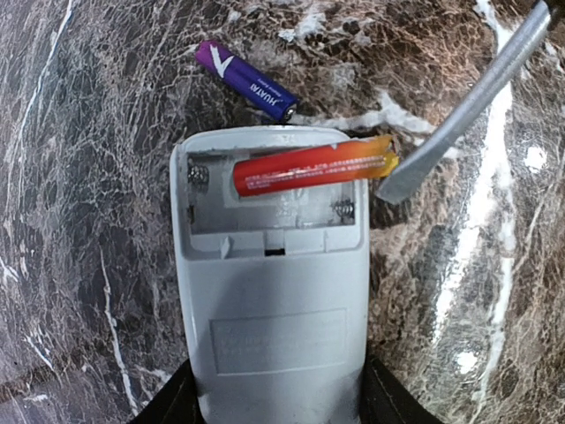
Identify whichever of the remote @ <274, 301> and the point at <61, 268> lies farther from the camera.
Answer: the point at <61, 268>
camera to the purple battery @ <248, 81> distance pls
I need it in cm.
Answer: 9.0cm
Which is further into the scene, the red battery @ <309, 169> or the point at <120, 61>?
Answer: the point at <120, 61>
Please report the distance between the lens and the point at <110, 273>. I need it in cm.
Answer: 12.8cm
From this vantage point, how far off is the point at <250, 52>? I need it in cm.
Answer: 9.9cm
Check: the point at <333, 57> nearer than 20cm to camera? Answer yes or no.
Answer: yes
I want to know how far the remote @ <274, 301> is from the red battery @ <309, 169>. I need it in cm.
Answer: 3.6cm
